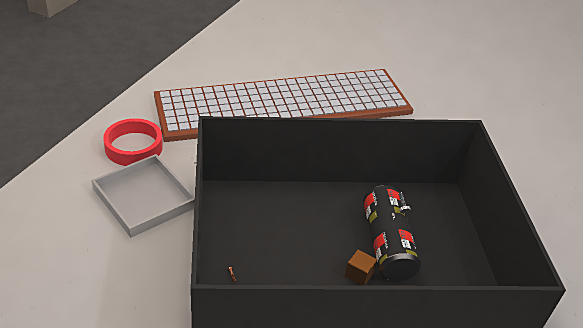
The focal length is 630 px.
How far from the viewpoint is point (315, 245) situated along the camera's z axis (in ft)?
2.854

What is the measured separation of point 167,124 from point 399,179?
380 millimetres

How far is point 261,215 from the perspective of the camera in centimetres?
90.4

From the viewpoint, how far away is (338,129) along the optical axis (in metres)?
0.905

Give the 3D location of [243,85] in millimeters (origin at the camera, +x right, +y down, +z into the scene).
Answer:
(-86, -139, 1124)

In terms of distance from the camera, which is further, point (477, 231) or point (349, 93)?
point (349, 93)

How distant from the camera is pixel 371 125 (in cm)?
90.6

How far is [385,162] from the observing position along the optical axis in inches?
37.56

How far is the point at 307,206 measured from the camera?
3.039ft

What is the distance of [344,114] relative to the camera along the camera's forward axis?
3.568 feet

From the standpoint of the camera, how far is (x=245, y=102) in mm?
1089

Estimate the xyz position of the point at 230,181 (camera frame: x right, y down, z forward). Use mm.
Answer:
(-92, 27, 952)

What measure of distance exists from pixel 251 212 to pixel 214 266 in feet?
0.372

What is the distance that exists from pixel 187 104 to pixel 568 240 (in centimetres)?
62.0

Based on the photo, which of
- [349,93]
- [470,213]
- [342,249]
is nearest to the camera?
[342,249]

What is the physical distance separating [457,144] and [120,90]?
5.133 feet
